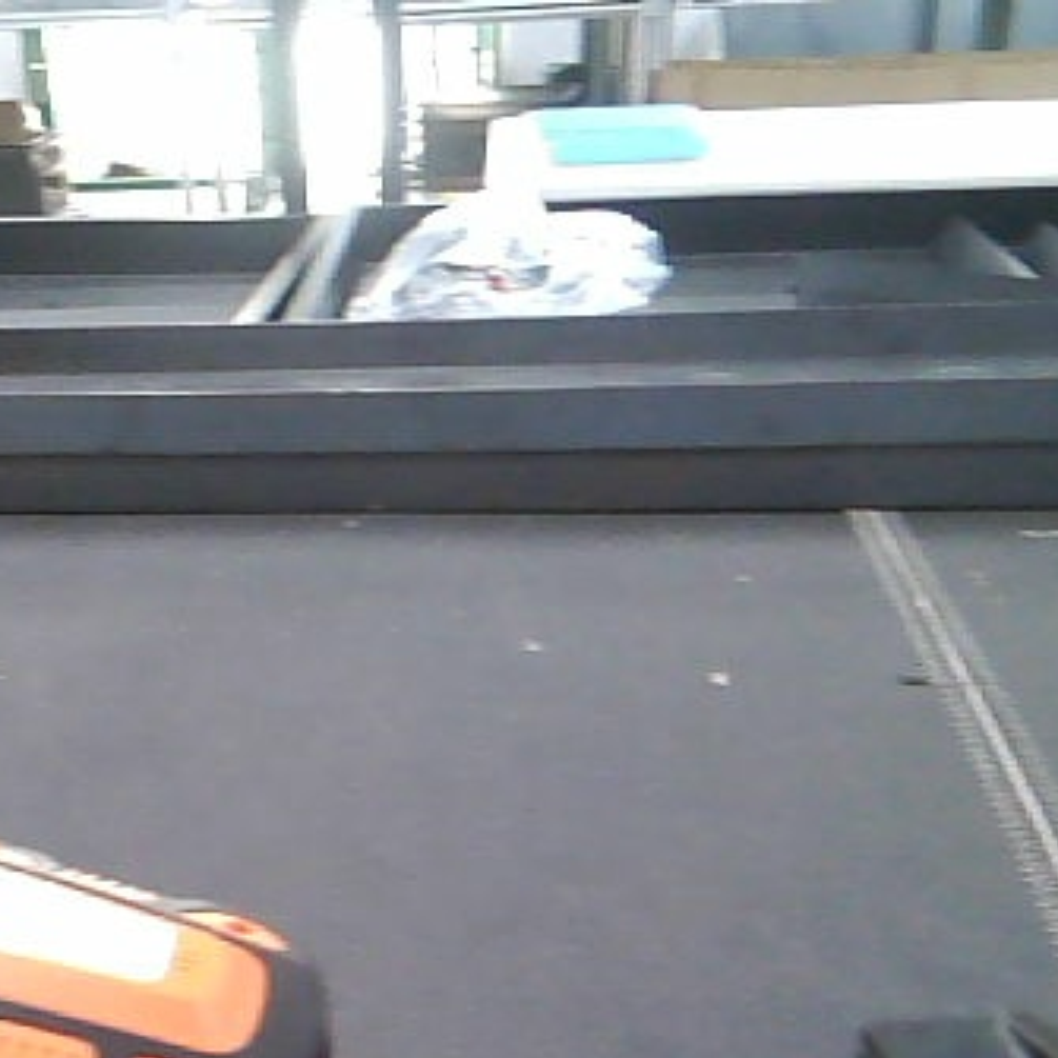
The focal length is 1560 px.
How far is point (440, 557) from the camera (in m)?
0.886
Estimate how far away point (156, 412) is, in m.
0.936
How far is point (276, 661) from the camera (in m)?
0.783
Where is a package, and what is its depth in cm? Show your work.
Position in the image: (494, 254)
Endpoints: (388, 259), (662, 250)
Span in pixels = sqrt((662 - 388)^2 + (259 - 250)^2) = 274 px
Real span ≈ 28.6 cm
Distance from the camera = focal length * real span / span in pixels = 1560 * 28.6 / 274 = 162.8 cm
